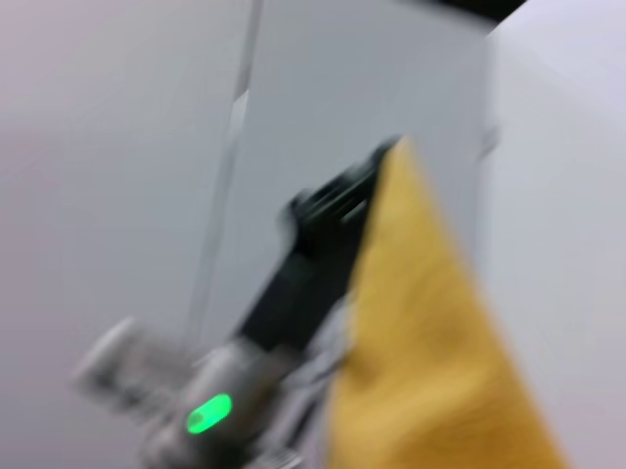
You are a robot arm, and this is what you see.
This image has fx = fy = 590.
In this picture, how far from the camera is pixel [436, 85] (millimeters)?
926
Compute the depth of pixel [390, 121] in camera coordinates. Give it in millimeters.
885
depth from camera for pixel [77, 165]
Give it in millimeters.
715
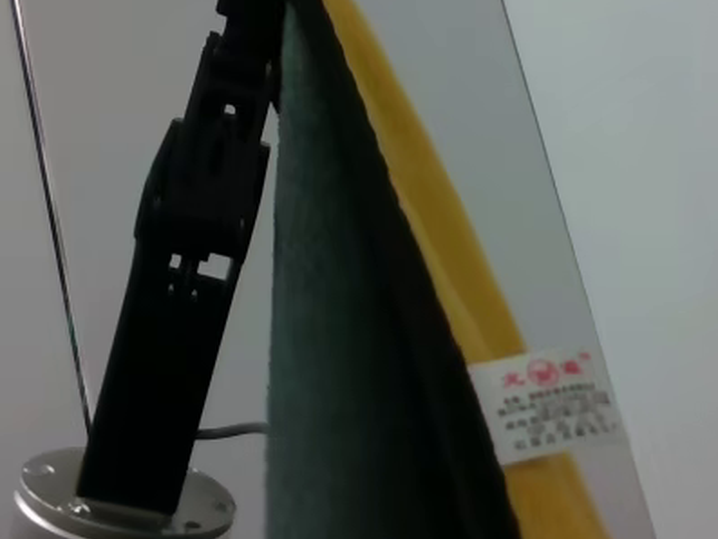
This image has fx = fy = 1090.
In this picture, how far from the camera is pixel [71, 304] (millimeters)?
788
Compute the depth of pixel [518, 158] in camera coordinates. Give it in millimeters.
944
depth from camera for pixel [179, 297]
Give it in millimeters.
297
